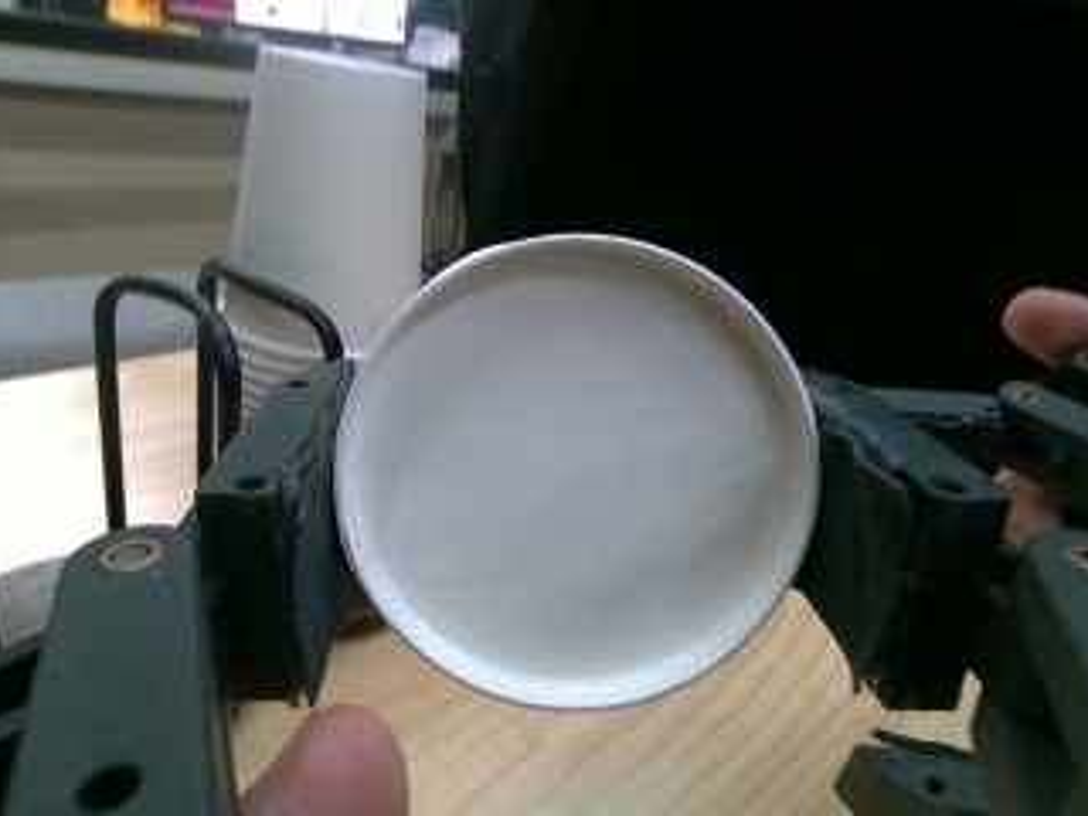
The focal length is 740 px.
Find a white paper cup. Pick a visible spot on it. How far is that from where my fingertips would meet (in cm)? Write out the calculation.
Where the fingertips would meet: at (552, 450), depth ≈ 11.2 cm
White paper cup: at (579, 436), depth ≈ 9.5 cm
Ahead = object depth - fingertip depth = 9.5 - 11.2 = -1.7 cm
Right of the fingertips ≈ 0.2 cm
Down from the fingertips ≈ -0.3 cm
Distance = √(ahead² + right² + down²) = √((-1.7)² + 0.2² + (-0.3)²) = 1.7 cm
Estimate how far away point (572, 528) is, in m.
0.095
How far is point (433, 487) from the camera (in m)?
0.096
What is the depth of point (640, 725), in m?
0.267
